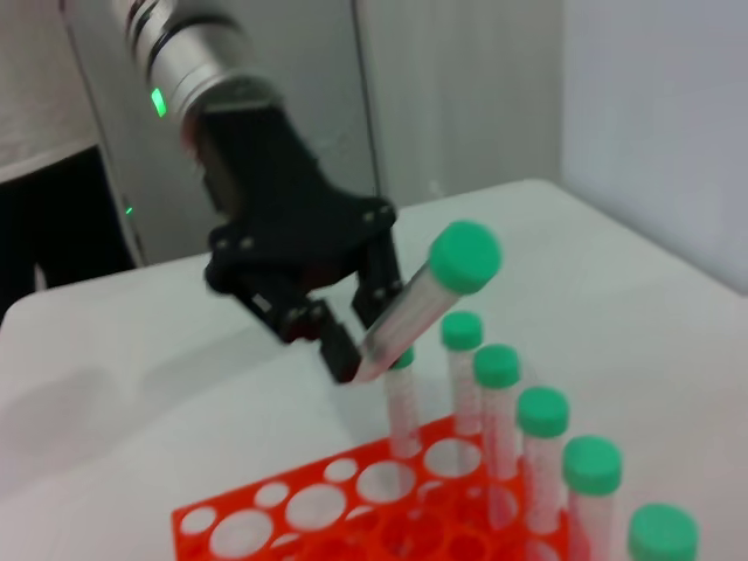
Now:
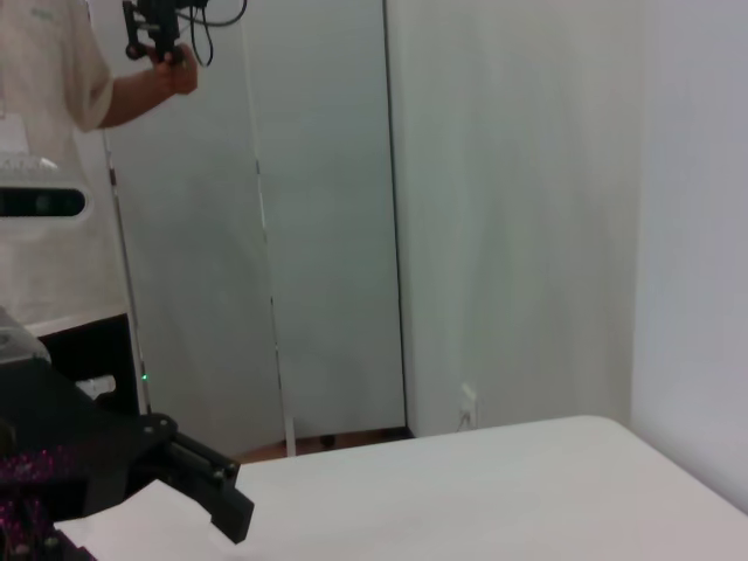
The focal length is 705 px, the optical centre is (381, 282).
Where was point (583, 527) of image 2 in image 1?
[513, 260]
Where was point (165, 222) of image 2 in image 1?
[120, 47]
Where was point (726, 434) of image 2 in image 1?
[632, 175]
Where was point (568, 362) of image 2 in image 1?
[516, 142]
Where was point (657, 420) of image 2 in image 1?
[581, 174]
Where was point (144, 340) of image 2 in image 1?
[121, 170]
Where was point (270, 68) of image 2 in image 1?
out of view
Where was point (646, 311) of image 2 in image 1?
[570, 78]
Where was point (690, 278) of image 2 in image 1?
[602, 41]
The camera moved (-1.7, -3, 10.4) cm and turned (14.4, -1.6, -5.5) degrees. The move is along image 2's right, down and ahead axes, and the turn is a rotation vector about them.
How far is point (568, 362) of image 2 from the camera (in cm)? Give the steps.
Same point in image 1: (516, 142)
Lens distortion: small
With the camera's turn undone = (516, 142) rotated by (-14.4, 1.6, 5.5) degrees = (539, 335)
Shift in x = 539 − 568 = -29 px
Pixels from centre = 539 − 381 = 158 px
Depth = (focal length × move right − pixels from centre × move ahead) ÷ shift = (705 × (-1.7) − 158 × 10.4) ÷ (-29) = (-1198.5 − 1643.2) ÷ (-29) = -2841.7 ÷ (-29) = 98.0 cm
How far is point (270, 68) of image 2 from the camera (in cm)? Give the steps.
Same point in image 1: out of view, so can't triangulate
Depth ≈ 162.6 cm
